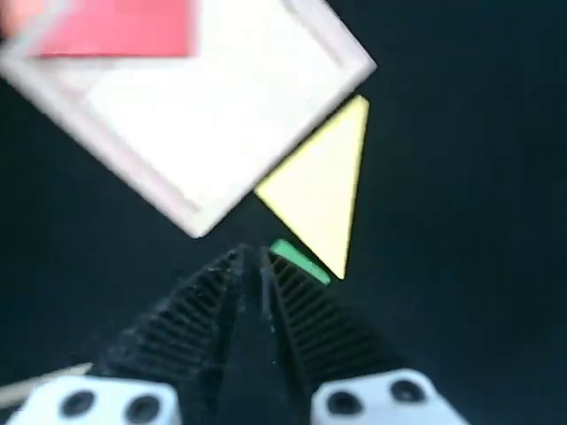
point (461, 376) z-depth: 10.2 inches.
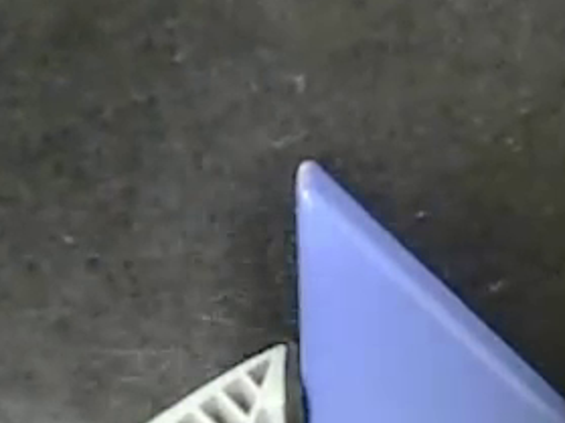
point (491, 280) z-depth: 4.3 inches.
